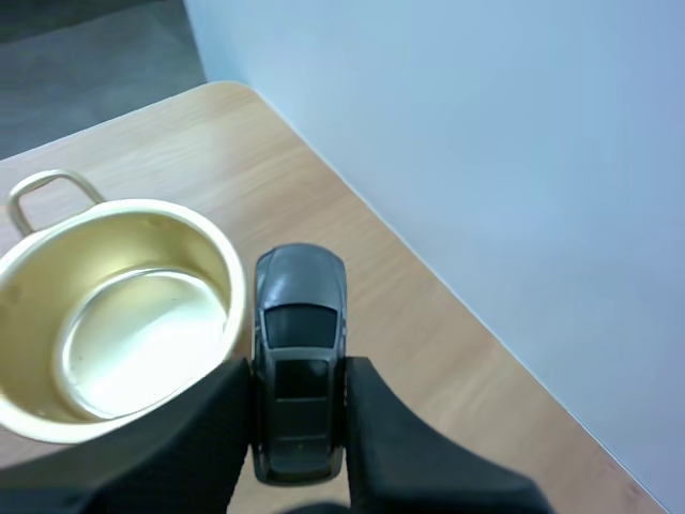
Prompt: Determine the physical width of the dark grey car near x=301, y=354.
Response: 2.4 cm

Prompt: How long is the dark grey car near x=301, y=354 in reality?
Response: 6.6 cm

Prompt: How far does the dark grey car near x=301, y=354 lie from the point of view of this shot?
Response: 10.7 cm

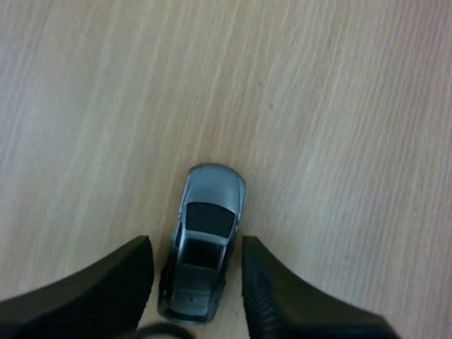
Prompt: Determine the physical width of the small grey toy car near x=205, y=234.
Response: 2.4 cm

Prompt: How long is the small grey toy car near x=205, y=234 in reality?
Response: 6.4 cm

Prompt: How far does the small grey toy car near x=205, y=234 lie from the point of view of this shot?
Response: 10.7 cm

